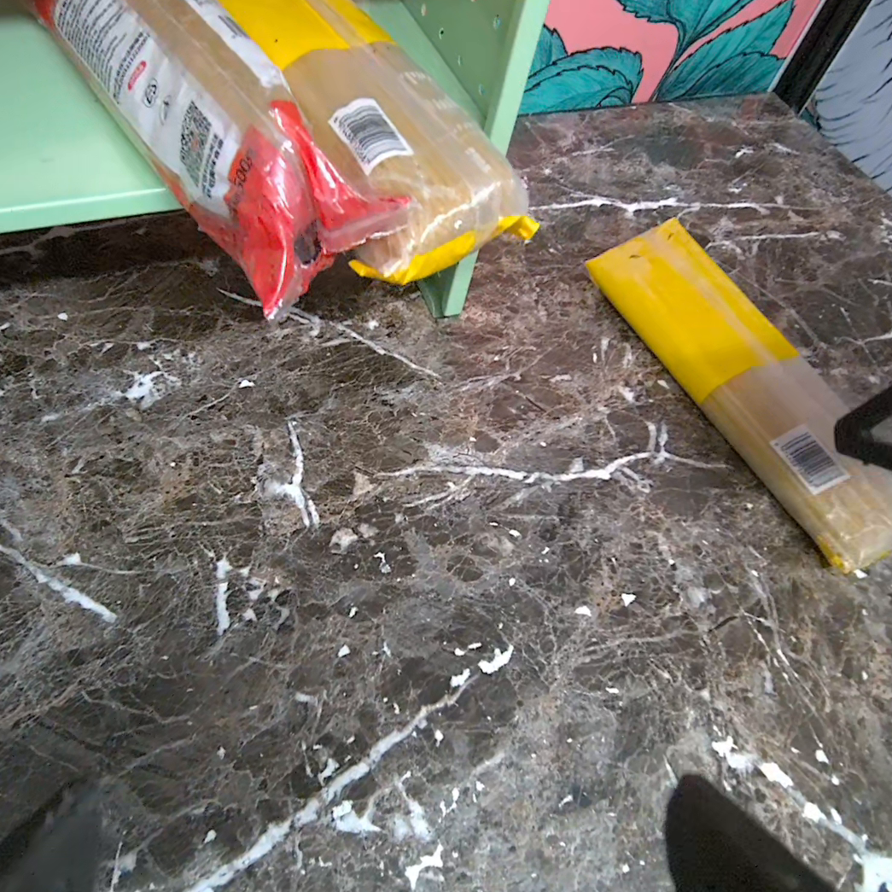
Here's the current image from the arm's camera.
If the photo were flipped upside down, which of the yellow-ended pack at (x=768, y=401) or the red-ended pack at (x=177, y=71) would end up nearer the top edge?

the yellow-ended pack

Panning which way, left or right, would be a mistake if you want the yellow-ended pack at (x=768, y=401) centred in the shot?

left

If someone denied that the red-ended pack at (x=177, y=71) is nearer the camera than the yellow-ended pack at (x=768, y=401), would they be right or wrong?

wrong

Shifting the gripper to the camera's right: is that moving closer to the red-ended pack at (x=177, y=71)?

no

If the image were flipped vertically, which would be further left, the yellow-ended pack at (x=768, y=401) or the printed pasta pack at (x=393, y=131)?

the printed pasta pack

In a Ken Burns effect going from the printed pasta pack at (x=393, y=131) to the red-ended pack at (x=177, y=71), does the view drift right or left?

left

